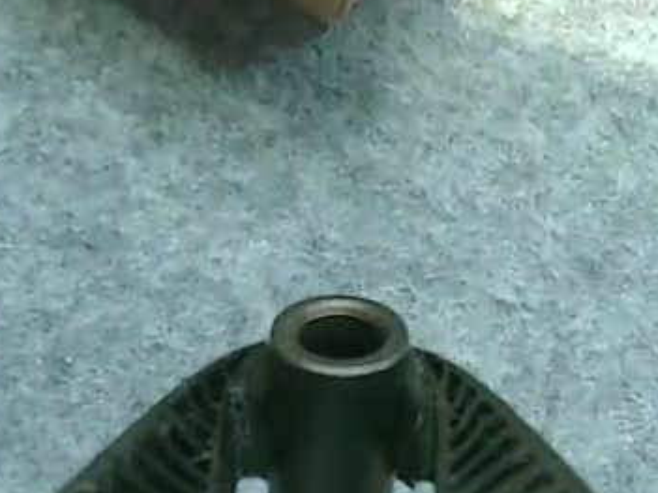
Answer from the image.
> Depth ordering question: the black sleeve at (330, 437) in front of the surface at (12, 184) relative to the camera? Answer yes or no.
yes
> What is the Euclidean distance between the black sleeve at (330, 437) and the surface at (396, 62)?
approx. 109 mm
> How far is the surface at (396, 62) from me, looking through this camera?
approx. 194 mm
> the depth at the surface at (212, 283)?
approx. 191 mm
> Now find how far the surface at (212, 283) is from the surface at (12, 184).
approx. 48 mm
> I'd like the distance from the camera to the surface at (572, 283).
approx. 198 mm
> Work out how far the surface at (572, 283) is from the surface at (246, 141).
approx. 83 mm
